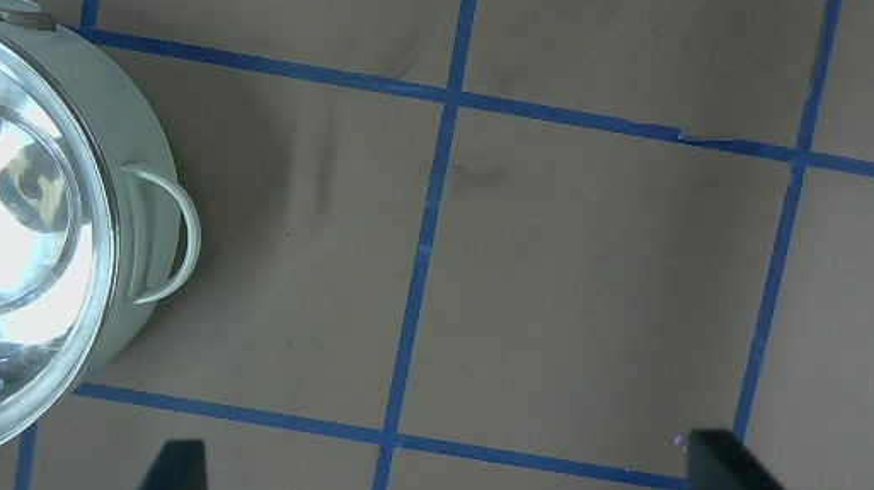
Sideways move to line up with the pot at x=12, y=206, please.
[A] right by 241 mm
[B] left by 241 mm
B
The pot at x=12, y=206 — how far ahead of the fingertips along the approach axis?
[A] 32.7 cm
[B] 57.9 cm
A
